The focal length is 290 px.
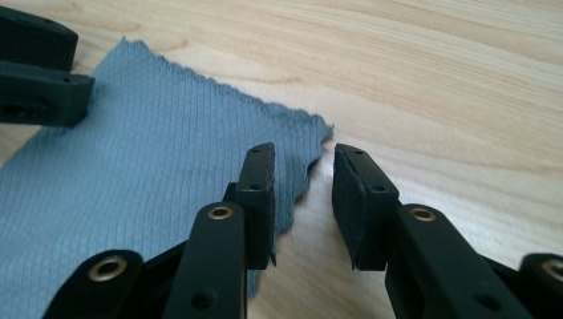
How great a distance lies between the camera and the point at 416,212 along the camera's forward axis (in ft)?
0.226

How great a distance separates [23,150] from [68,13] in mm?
95

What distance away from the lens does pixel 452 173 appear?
112 mm

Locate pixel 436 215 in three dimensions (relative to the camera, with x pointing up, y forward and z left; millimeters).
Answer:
(-13, 67, -36)

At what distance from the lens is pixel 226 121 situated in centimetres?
12.9

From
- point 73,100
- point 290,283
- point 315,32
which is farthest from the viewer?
point 315,32

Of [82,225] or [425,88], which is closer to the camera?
[82,225]

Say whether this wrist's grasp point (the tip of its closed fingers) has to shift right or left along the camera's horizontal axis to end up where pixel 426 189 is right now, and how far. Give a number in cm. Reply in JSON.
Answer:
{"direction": "right", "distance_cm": 4.7}

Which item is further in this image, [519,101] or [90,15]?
[90,15]

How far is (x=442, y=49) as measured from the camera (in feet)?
0.457

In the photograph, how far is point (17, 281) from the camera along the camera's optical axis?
10.3 cm

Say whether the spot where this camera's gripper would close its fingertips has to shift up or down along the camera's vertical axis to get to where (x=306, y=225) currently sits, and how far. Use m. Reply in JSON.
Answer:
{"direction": "down", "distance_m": 0.018}

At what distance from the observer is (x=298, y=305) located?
3.79 inches

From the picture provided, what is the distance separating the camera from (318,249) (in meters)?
0.103

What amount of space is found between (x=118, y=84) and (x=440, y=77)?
15.2 centimetres

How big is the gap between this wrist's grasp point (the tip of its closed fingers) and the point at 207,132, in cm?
4.7

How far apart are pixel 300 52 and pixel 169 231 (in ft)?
0.338

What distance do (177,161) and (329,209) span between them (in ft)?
0.218

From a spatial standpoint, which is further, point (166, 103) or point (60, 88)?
point (166, 103)

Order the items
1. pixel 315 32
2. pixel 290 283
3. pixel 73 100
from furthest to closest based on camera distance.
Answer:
pixel 315 32, pixel 73 100, pixel 290 283

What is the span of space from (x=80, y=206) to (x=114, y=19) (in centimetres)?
11.3

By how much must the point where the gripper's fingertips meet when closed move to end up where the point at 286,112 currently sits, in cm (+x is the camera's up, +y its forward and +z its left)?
(2.7, 1.7, 0.7)

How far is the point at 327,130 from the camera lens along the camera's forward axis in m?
0.123

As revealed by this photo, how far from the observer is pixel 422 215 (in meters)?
0.069

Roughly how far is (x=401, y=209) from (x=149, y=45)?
0.492 feet

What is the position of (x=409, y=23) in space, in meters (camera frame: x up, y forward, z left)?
(0.070, 0.148, -0.066)

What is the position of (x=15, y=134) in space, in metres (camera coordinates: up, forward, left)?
(0.011, 0.135, 0.125)
